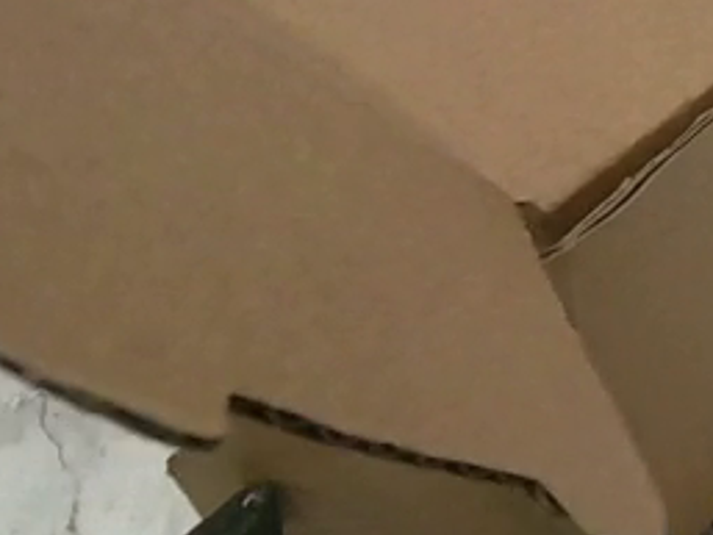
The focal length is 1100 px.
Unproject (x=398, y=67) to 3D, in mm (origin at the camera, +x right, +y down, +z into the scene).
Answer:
(5, -24, 135)

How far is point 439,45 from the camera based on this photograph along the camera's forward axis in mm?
135

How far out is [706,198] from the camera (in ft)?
0.41

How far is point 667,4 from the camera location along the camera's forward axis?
12.8 centimetres

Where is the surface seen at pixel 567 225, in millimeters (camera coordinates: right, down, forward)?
(22, -4, 114)

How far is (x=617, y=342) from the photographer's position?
0.13m

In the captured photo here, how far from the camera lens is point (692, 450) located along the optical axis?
0.529ft

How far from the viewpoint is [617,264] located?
4.73 inches

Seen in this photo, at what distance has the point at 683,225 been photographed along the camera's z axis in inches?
4.90

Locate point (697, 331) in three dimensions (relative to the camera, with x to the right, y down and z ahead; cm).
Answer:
(4.5, 0.8, 14.1)

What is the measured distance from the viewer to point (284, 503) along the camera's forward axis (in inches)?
5.97

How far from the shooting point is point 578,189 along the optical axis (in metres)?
0.11
